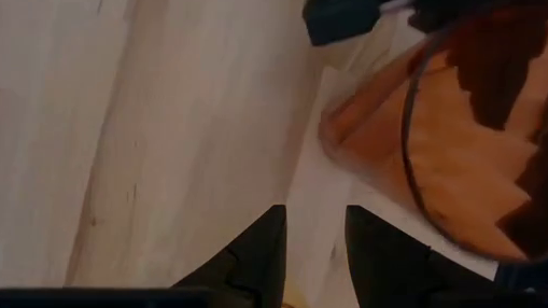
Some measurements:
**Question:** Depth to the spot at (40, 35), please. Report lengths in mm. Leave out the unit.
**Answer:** 234

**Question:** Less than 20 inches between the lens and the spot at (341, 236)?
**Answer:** yep

